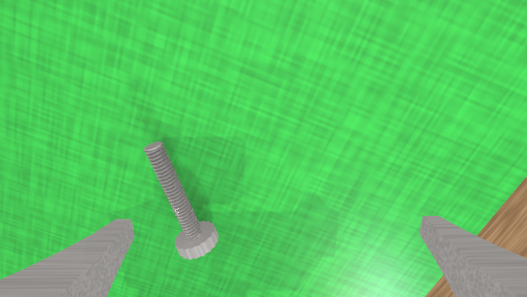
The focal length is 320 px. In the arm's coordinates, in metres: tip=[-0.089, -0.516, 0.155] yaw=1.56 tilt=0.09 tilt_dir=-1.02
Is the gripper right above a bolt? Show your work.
Bolt: at (194, 232)
Going straight down, the gripper lands at: (283, 113)
Error right in the image ~ -0.058 m
Error up in the image ~ -0.078 m
Image right, in the arm's axes = (cos(yaw), sin(yaw)) = (cos(1.56), sin(1.56)) = (0.011, 1.000)
Image up, in the arm's axes = (-sin(yaw), cos(yaw)) = (-1.000, 0.011)
Move = error right * image right + error up * image up = -0.058 * (0.011, 1.000) + (-0.078) * (-1.000, 0.011) = (0.077, -0.059) m
Goal = tip + move = (-0.089, -0.516) + (0.077, -0.059) = (-0.012, -0.575) m
Distance to move = sqrt(0.077**2 + (-0.059)**2) = 0.097 m
Lined up (within 0.02 m)? 0.097 >= 0.02, so no
